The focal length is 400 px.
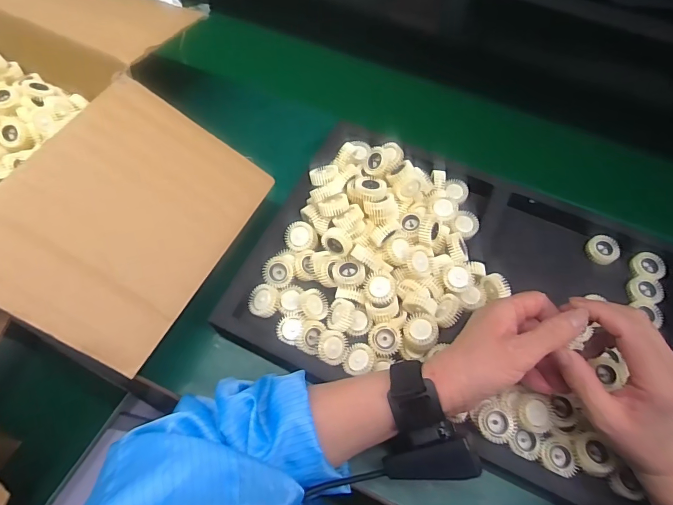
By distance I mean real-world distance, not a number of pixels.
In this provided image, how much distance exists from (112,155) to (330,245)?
0.703 ft

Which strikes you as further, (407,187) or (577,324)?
(407,187)

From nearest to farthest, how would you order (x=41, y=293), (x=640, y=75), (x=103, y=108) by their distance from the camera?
(x=41, y=293), (x=103, y=108), (x=640, y=75)

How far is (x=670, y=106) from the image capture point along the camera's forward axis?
2.621 feet

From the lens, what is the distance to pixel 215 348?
0.40m

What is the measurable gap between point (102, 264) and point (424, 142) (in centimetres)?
59.5

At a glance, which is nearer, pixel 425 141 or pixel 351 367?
pixel 351 367

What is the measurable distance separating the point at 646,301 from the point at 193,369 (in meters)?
0.45

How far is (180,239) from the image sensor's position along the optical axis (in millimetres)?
367

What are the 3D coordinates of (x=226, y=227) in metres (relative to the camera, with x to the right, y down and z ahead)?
(-0.104, -0.023, 0.382)

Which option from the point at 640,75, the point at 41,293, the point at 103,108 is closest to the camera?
the point at 41,293

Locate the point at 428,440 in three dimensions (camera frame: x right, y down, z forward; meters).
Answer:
(0.070, 0.142, 0.299)

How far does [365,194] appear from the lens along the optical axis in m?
0.40

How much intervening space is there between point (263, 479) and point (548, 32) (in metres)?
1.27

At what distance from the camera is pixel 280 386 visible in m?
0.31

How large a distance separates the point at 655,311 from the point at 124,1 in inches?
28.65

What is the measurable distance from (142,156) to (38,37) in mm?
340

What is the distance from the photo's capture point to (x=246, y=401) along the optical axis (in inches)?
11.48

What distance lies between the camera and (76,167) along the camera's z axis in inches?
13.81

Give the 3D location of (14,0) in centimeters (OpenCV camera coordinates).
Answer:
(-39.7, -31.1, 50.5)

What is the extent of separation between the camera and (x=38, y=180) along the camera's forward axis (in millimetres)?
339

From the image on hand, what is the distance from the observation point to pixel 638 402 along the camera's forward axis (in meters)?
0.27

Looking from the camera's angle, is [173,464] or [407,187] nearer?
[173,464]
